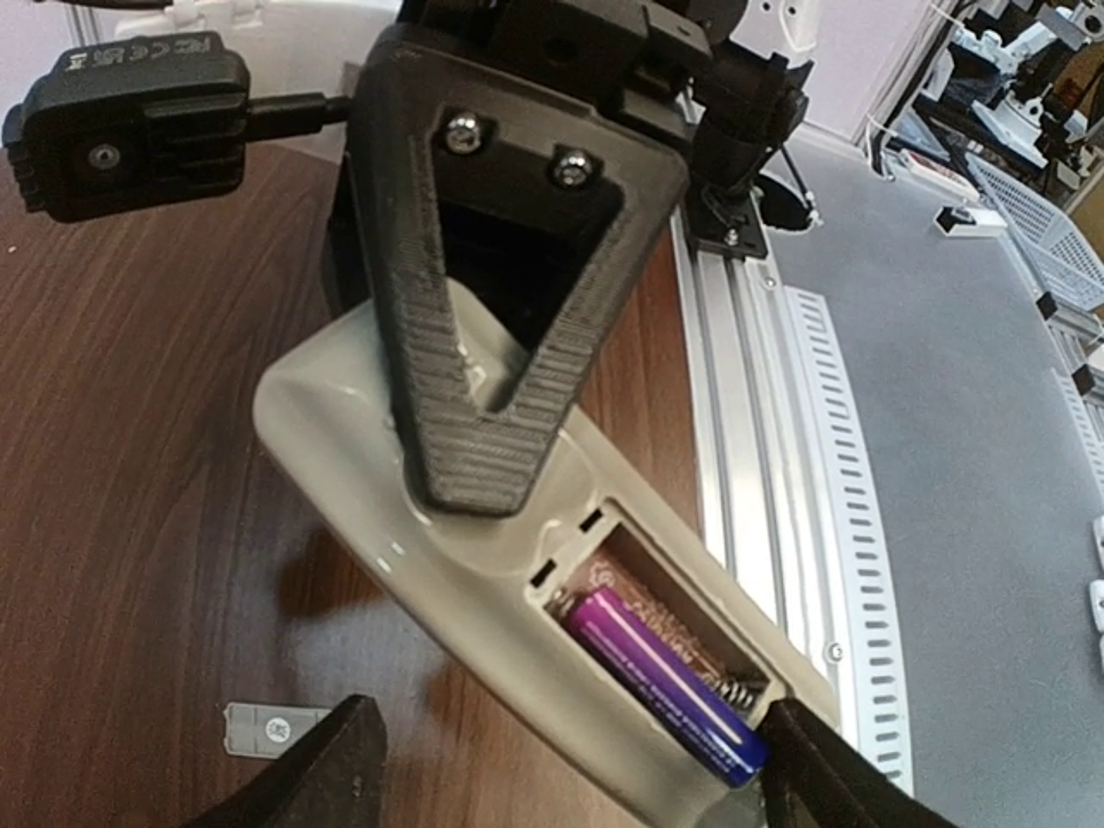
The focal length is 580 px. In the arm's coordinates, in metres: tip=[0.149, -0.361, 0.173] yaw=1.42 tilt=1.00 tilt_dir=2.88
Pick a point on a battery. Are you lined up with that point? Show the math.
Battery: at (599, 621)
Spot straight below the gripper: (573, 732)
Offset right in the image ≈ 0.001 m
Offset up in the image ≈ 0.017 m
Image right, in the arm's axes = (cos(yaw), sin(yaw)) = (cos(1.42), sin(1.42)) = (0.150, 0.989)
Image up, in the arm's axes = (-sin(yaw), cos(yaw)) = (-0.989, 0.150)
Move = offset right × image right + offset up × image up = 0.001 × (0.150, 0.989) + 0.017 × (-0.989, 0.150) = (-0.017, 0.004) m
Goal = tip + move = (0.149, -0.361) + (-0.017, 0.004) = (0.132, -0.357) m
Length of the move = √((-0.017)² + 0.004²) = 0.017 m
Lined up (within 0.02 m)? 0.017 < 0.02, so yes
